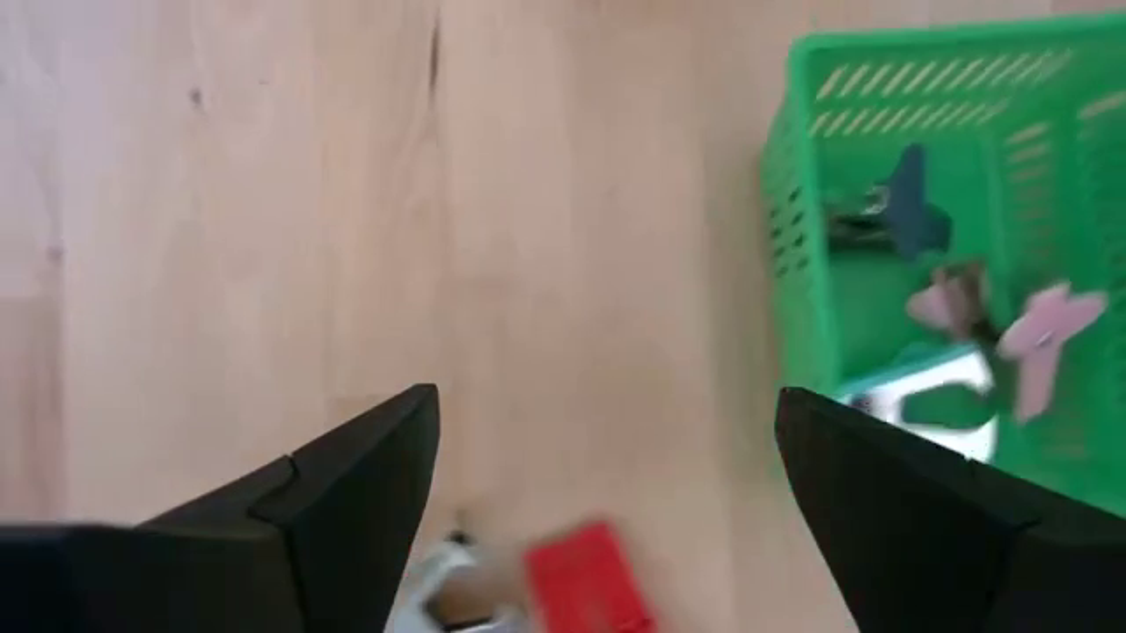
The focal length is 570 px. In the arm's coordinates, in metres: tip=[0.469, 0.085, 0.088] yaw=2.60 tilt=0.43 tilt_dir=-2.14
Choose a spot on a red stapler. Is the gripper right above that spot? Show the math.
Red stapler: at (590, 577)
Where the gripper would land: (588, 388)
Offset right in the image ≈ 0.001 m
Offset up in the image ≈ -0.067 m
Image right, in the arm's axes = (cos(yaw), sin(yaw)) = (cos(2.60), sin(2.60)) = (-0.857, 0.516)
Image up, in the arm's axes = (-sin(yaw), cos(yaw)) = (-0.516, -0.857)
Move = offset right * image right + offset up * image up = 0.001 * (-0.857, 0.516) + (-0.067) * (-0.516, -0.857) = (0.034, 0.058) m
New position = tip + move = (0.469, 0.085) + (0.034, 0.058) = (0.503, 0.143) m
Distance to move = sqrt(0.034^2 + 0.058^2) = 0.067 m
Lined up (within 0.02 m)? 0.067 >= 0.02, so no
